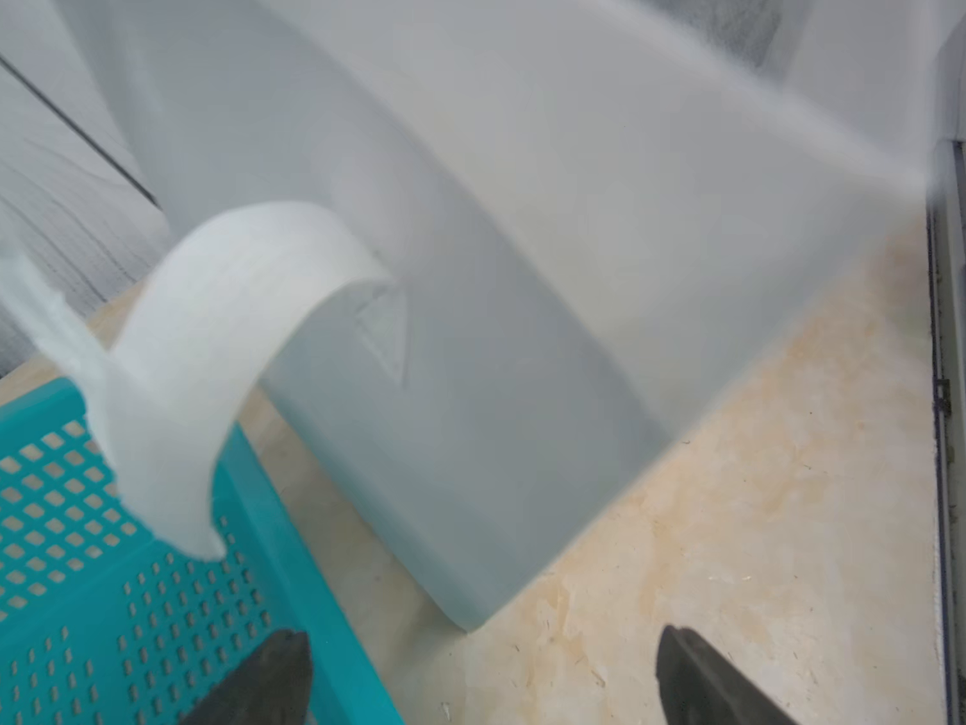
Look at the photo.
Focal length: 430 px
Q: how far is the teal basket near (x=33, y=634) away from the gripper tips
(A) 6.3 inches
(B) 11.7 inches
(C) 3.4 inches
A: (B)
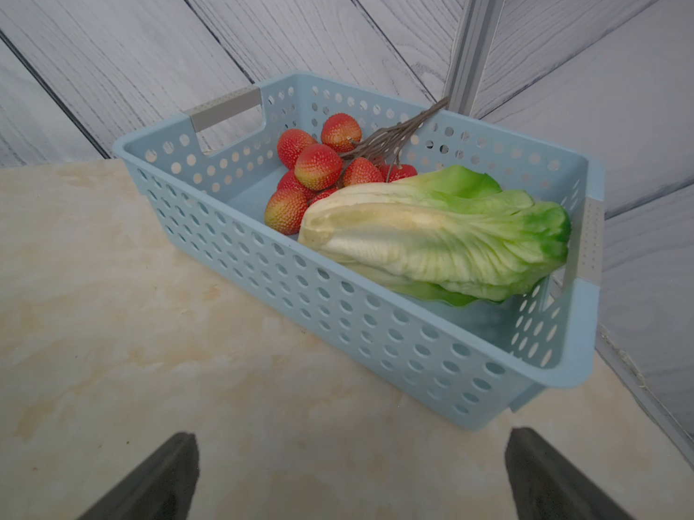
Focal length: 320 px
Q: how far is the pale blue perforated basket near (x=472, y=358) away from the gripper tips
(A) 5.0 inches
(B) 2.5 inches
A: (B)
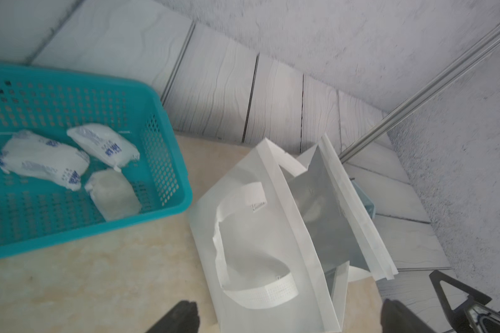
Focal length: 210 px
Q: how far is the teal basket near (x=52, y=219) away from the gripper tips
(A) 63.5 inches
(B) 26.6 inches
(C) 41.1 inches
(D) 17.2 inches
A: (D)
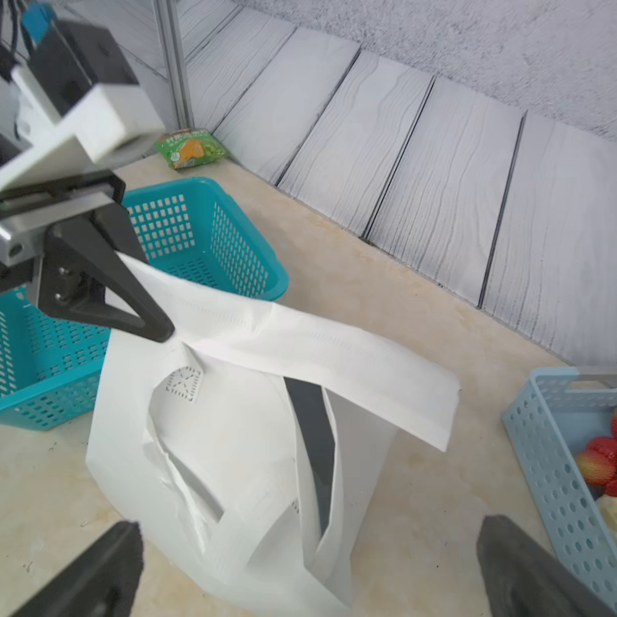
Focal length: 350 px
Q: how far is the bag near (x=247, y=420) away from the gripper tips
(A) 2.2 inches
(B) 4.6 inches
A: (B)
